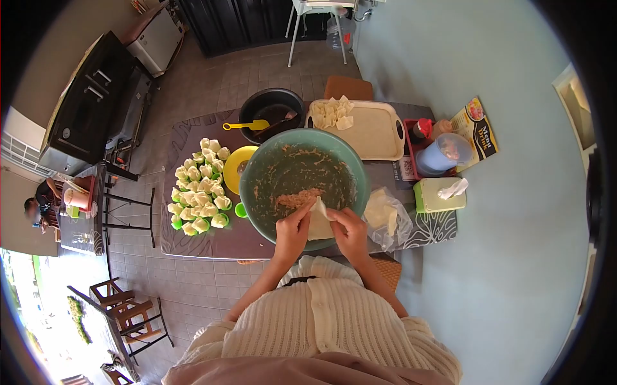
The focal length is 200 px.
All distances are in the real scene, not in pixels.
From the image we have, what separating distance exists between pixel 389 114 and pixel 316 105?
30.6 cm

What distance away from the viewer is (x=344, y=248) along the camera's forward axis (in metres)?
0.36

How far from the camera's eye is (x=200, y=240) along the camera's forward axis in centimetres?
65.6

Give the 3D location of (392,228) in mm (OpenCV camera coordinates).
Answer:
(312, 102, 617)

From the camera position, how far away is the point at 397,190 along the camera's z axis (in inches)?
25.81

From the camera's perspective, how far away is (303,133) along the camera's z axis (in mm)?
567

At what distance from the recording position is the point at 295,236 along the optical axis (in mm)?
356

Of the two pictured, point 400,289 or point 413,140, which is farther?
point 400,289

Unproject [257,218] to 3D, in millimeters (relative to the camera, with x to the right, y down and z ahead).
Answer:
(-118, 54, 529)

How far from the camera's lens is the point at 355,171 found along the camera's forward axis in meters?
0.56

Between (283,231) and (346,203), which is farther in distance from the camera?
(346,203)

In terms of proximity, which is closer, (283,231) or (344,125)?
(283,231)

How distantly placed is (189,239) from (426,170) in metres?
0.93

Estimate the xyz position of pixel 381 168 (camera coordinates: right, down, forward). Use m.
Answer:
(0.296, -0.109, 0.676)

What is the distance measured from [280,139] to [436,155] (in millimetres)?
560

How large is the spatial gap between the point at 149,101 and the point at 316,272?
8.387 feet

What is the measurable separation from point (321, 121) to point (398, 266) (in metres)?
0.76

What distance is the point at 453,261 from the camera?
2.112 ft

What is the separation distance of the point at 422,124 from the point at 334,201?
0.44 m

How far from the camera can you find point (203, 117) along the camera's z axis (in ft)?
2.45

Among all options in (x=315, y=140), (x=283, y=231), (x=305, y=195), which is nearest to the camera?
(x=283, y=231)

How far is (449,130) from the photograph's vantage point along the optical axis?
529mm

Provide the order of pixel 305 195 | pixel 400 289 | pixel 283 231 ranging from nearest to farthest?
pixel 283 231
pixel 305 195
pixel 400 289
